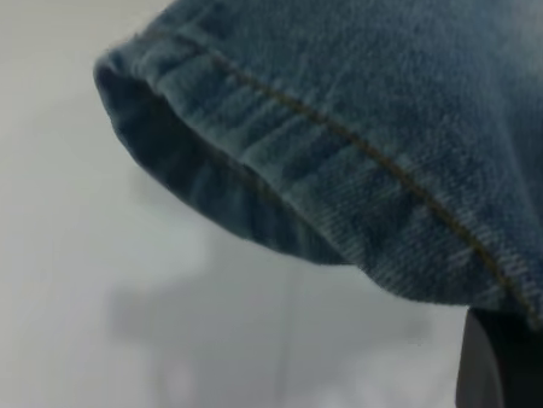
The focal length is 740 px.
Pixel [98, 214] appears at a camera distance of 0.37 m.
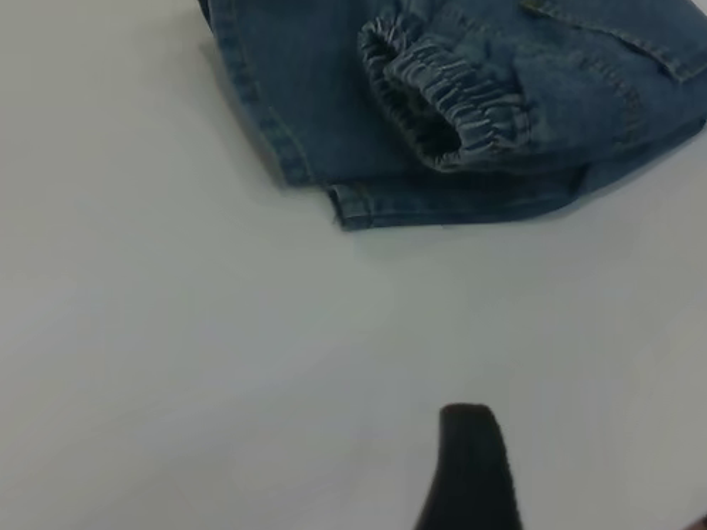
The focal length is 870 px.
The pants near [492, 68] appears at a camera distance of 0.49 m.
